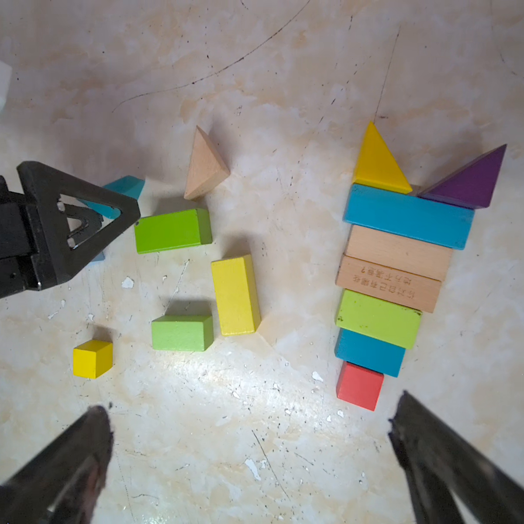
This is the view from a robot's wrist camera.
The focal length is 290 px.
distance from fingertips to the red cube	0.18m
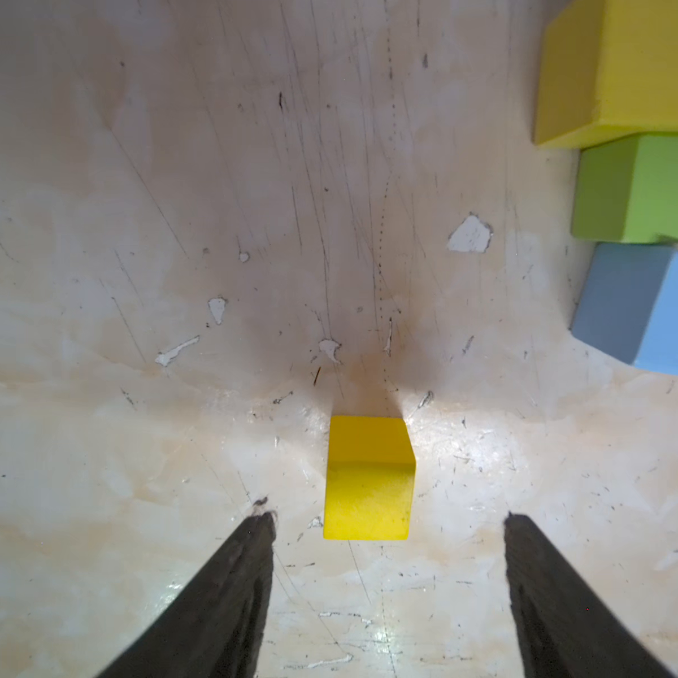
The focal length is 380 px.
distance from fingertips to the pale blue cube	0.09m
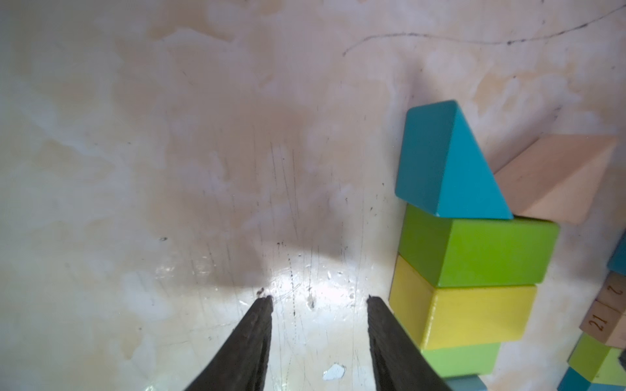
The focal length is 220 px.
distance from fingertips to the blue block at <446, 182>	0.07m
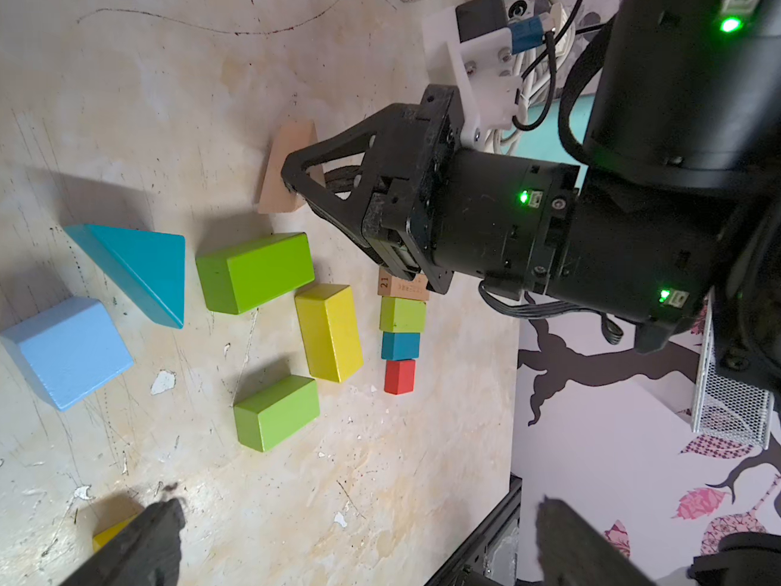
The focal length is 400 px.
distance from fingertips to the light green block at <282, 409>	0.16m
